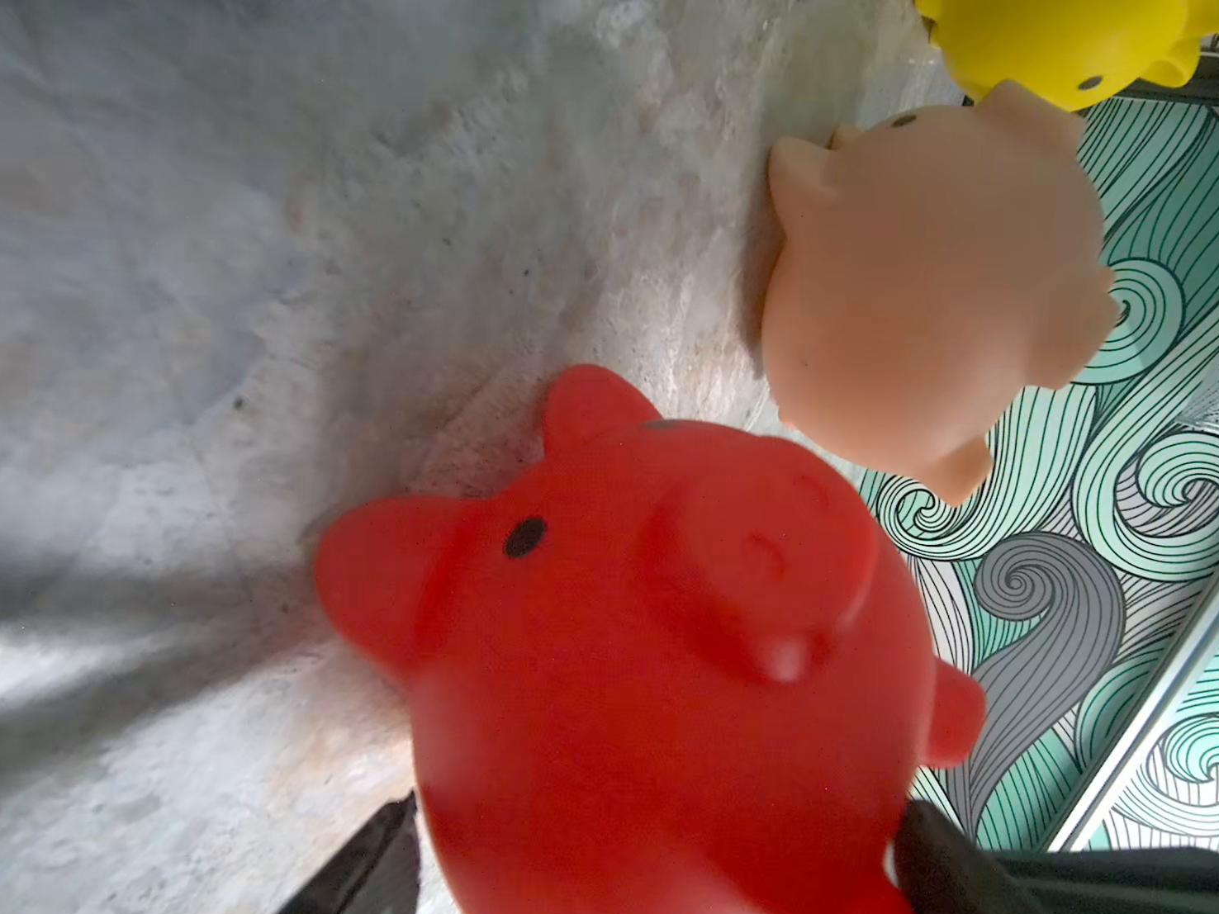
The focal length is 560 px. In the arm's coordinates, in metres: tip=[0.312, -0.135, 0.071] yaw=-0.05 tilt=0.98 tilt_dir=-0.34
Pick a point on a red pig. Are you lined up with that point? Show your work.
Red pig: at (640, 670)
Going straight down, the gripper lands at: (409, 630)
Offset right in the picture: about 0.003 m
Offset up in the picture: about 0.034 m (measured parallel to the ground, though from here the point appears below the landing spot)
Picture right, in the arm's axes = (cos(yaw), sin(yaw)) = (cos(-0.05), sin(-0.05)) = (0.999, -0.050)
Picture up, in the arm's axes = (-sin(yaw), cos(yaw)) = (0.050, 0.999)
Move = offset right * picture right + offset up * picture up = 0.003 * (0.999, -0.050) + 0.034 * (0.050, 0.999) = (0.005, 0.034) m
New position = tip + move = (0.312, -0.135) + (0.005, 0.034) = (0.317, -0.101) m
Length of the move = sqrt(0.005^2 + 0.034^2) = 0.034 m
Lined up (within 0.02 m)? 0.034 >= 0.02, so no
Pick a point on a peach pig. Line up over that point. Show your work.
Peach pig: at (922, 283)
Going straight down, the gripper lands at: (409, 630)
Offset right in the picture: about 0.152 m
Offset up in the picture: about 0.040 m
Picture right, in the arm's axes = (cos(yaw), sin(yaw)) = (cos(-0.05), sin(-0.05)) = (0.999, -0.050)
Picture up, in the arm's axes = (-sin(yaw), cos(yaw)) = (0.050, 0.999)
Move = offset right * picture right + offset up * picture up = 0.152 * (0.999, -0.050) + 0.040 * (0.050, 0.999) = (0.154, 0.032) m
New position = tip + move = (0.312, -0.135) + (0.154, 0.032) = (0.466, -0.103) m
Length of the move = sqrt(0.154^2 + 0.032^2) = 0.157 m
Lined up to begin with (within 0.02 m)? 0.157 >= 0.02, so no
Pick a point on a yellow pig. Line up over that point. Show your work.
Yellow pig: at (1069, 42)
Going straight down, the gripper lands at: (409, 630)
Offset right in the picture: about 0.283 m
Offset up in the picture: about 0.088 m
Picture right, in the arm's axes = (cos(yaw), sin(yaw)) = (cos(-0.05), sin(-0.05)) = (0.999, -0.050)
Picture up, in the arm's axes = (-sin(yaw), cos(yaw)) = (0.050, 0.999)
Move = offset right * picture right + offset up * picture up = 0.283 * (0.999, -0.050) + 0.088 * (0.050, 0.999) = (0.287, 0.074) m
New position = tip + move = (0.312, -0.135) + (0.287, 0.074) = (0.599, -0.061) m
Length of the move = sqrt(0.287^2 + 0.074^2) = 0.296 m
Lined up to begin with (within 0.02 m)? 0.296 >= 0.02, so no
